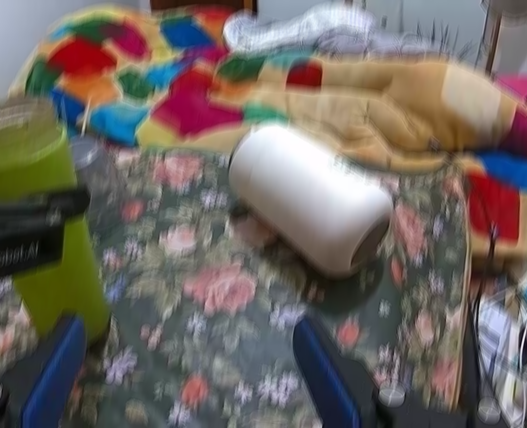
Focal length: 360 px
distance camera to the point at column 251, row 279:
31 centimetres
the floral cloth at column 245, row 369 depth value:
25 centimetres
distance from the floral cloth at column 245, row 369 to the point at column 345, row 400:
19 centimetres
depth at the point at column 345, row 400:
8 centimetres
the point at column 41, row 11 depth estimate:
149 centimetres
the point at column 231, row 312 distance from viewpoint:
29 centimetres
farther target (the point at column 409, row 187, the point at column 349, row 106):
the point at column 349, row 106
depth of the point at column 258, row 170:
31 centimetres
